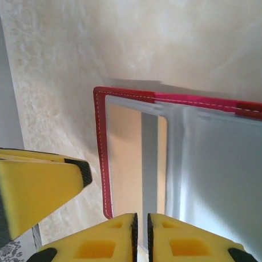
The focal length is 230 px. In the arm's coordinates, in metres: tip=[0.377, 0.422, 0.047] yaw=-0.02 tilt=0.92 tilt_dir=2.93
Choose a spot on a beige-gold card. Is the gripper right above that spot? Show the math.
Beige-gold card: pixel (125, 166)
Where the gripper would land: (193, 198)
Offset right in the image ~ -0.059 m
Offset up in the image ~ -0.003 m
Image right, in the arm's axes = (cos(yaw), sin(yaw)) = (cos(-0.02), sin(-0.02)) = (1.000, -0.020)
Image up, in the arm's axes = (-sin(yaw), cos(yaw)) = (0.020, 1.000)
Move = offset right * image right + offset up * image up = -0.059 * (1.000, -0.020) + (-0.003) * (0.020, 1.000) = (-0.059, -0.002) m
New position = tip + move = (0.377, 0.422) + (-0.059, -0.002) = (0.318, 0.420) m
Distance to move = sqrt((-0.059)**2 + (-0.002)**2) = 0.059 m
Lined up (within 0.02 m)? 0.059 >= 0.02, so no
